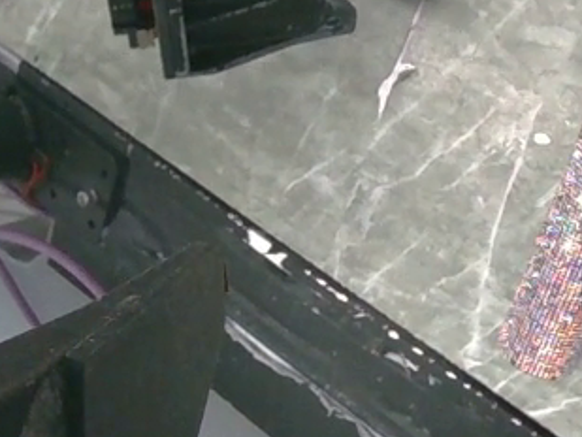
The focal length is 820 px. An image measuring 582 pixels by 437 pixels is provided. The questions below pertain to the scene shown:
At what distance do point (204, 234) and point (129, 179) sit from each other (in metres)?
0.068

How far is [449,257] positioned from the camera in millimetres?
420

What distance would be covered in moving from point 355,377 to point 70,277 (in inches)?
9.54

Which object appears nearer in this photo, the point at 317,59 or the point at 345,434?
the point at 317,59

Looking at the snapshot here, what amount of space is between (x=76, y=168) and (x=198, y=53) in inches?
10.07

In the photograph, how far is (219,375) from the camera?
542mm

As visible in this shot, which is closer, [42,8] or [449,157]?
[449,157]

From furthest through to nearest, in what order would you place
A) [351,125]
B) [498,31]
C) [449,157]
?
[351,125] → [449,157] → [498,31]

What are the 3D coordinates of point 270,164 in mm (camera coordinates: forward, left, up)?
(480, 11, 31)

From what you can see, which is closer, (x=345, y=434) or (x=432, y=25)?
(x=432, y=25)

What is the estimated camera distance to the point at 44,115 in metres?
0.581

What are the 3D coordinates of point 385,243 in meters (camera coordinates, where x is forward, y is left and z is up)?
(0.444, -0.052, -0.014)

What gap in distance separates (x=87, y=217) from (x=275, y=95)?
7.10 inches

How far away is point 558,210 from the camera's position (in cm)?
34.2

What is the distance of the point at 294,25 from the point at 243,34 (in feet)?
0.074

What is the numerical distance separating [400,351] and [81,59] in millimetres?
285

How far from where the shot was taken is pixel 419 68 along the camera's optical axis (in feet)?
1.326

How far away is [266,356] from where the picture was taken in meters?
0.513

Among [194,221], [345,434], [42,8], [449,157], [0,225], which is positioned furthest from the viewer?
[0,225]

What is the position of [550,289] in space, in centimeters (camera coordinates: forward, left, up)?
(34.8, -11.3, -3.1)

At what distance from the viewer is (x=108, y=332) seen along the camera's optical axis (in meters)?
0.105

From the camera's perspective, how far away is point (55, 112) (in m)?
0.576

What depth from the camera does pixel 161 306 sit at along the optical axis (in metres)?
0.120
